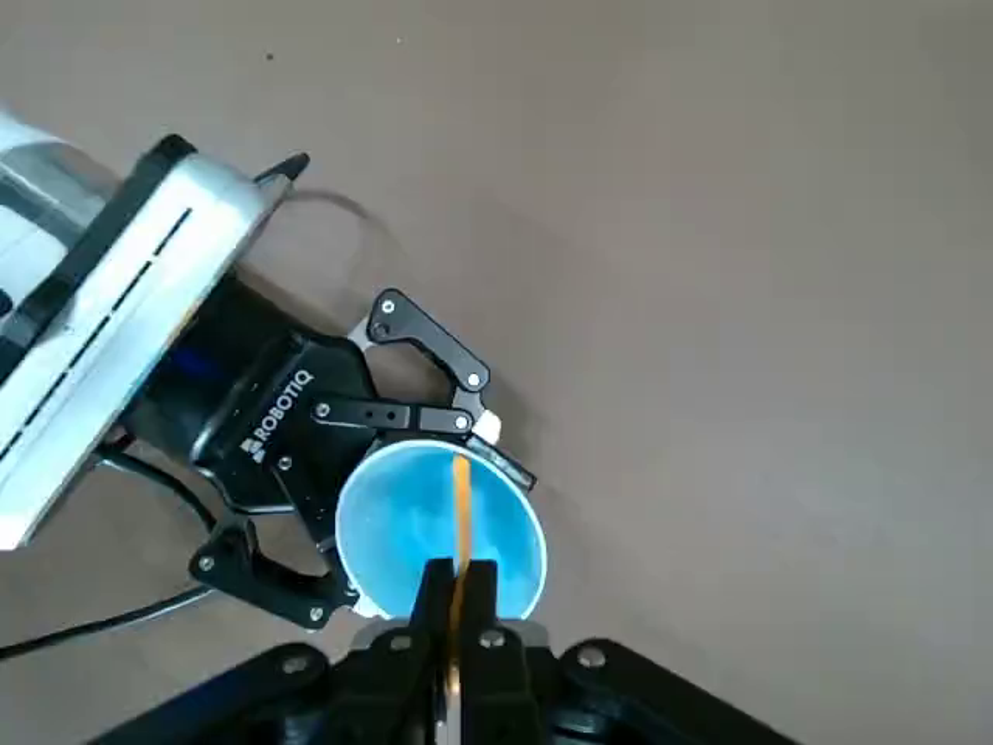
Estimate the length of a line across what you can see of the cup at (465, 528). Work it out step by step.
Actual size ≈ 7.6 cm
Edge pixels: (335, 527), (540, 530)
Size in pixels = √((540 - 335)² + (530 - 527)²) = 205 px
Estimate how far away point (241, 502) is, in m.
0.235
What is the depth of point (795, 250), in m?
0.311
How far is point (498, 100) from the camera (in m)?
0.321
